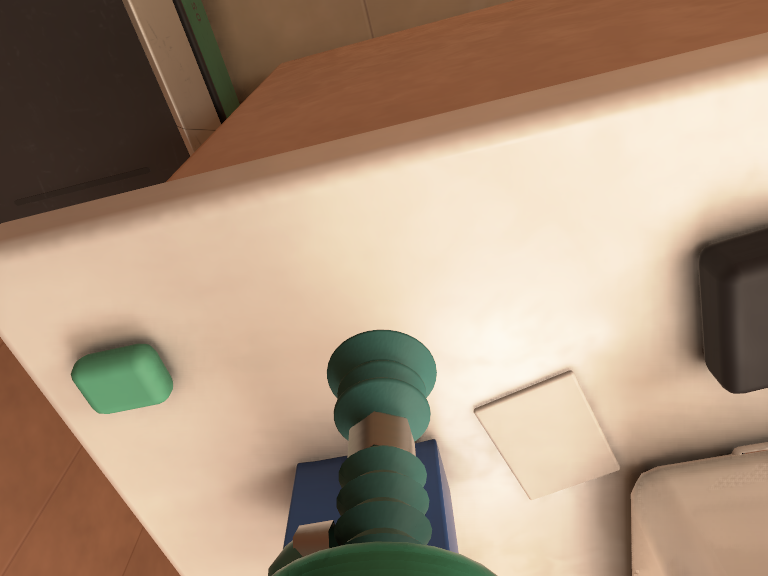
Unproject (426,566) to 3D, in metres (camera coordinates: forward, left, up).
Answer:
(0.064, -0.005, -0.033)

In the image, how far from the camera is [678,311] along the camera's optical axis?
0.279m

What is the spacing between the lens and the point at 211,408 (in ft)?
1.021

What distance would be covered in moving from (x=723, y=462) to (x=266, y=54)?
98.1 centimetres

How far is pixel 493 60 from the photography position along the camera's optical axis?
54.1 cm

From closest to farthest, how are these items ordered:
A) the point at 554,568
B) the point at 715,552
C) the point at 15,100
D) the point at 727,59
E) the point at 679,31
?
the point at 727,59
the point at 715,552
the point at 554,568
the point at 679,31
the point at 15,100

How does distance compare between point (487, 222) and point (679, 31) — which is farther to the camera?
point (679, 31)

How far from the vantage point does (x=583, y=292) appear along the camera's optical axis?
273 mm

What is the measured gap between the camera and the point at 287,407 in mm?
311

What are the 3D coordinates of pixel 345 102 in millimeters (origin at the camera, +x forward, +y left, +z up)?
(542, 39, 186)

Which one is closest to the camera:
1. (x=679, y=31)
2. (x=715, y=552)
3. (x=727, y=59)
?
(x=727, y=59)

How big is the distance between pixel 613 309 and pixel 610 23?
1.350 ft

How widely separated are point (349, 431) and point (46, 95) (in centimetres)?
92.4

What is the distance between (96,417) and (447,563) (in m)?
0.307

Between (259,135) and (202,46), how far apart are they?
48.0cm

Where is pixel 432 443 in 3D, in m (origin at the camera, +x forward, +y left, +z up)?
(0.321, -0.029, -0.092)

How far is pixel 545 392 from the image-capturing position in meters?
0.302

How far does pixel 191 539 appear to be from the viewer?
374mm

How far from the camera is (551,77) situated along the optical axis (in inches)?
16.96

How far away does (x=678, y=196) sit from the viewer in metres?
0.247

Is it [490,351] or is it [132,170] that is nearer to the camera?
[490,351]

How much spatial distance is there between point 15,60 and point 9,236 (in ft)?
2.296
